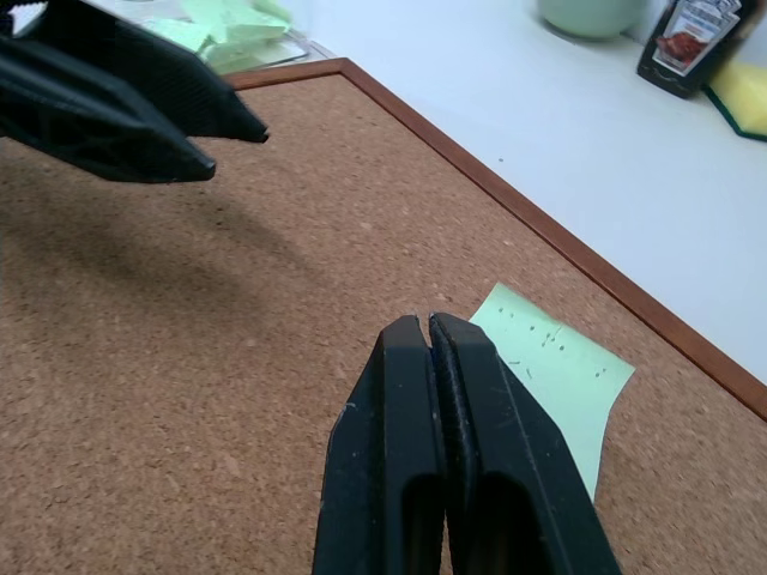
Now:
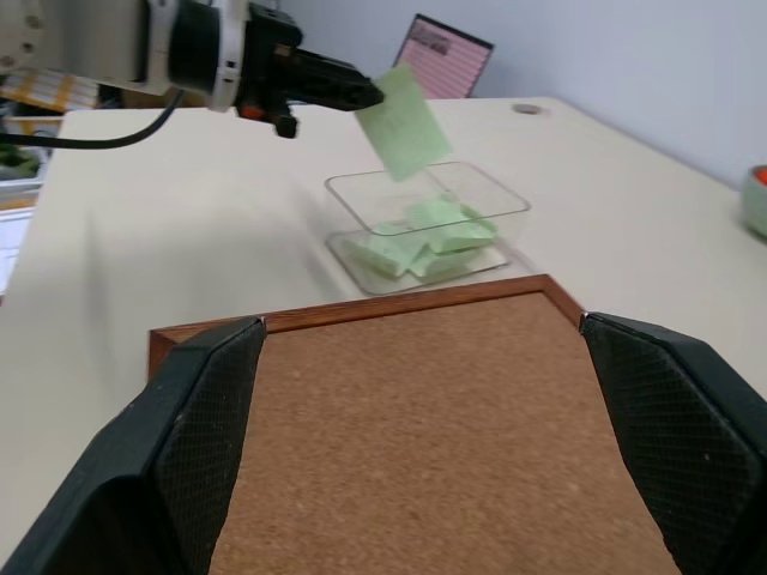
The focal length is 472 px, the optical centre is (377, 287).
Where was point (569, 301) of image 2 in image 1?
[369, 79]
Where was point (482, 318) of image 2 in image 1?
[274, 98]
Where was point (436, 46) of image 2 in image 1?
out of view
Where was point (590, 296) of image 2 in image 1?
[392, 79]
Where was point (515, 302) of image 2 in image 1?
[312, 83]
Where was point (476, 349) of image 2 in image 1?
[267, 125]
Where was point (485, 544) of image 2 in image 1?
[276, 281]
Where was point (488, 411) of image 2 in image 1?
[280, 176]
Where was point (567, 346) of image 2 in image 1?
[364, 117]
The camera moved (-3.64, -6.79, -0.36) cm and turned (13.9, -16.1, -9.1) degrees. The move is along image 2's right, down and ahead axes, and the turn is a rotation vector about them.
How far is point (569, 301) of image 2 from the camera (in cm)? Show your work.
In image 1: (369, 79)
Lens distortion: small
With the camera's turn undone = (369, 79) rotated by (-13.9, 16.1, 9.1) degrees = (524, 211)
Parallax in y = 211 − 301 = -90 px
Pixels from centre = 211 − 287 = -76 px
Depth = (focal length × move down − pixels from centre × move ahead) ÷ parallax = (472 × (-6.79) − (-76) × (-0.36)) ÷ (-90) = (-3204.88 − 27.36) ÷ (-90) = -3232.24 ÷ (-90) = 35.9 cm
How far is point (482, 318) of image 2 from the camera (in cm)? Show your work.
In image 1: (274, 98)
Lens distortion: small
With the camera's turn undone = (274, 98) rotated by (-13.9, 16.1, 9.1) degrees = (431, 221)
Parallax in y = 221 − 318 = -97 px
Pixels from centre = 221 − 287 = -66 px
Depth = (focal length × move down − pixels from centre × move ahead) ÷ parallax = (472 × (-6.79) − (-66) × (-0.36)) ÷ (-97) = (-3204.88 − 23.76) ÷ (-97) = -3228.64 ÷ (-97) = 33.3 cm
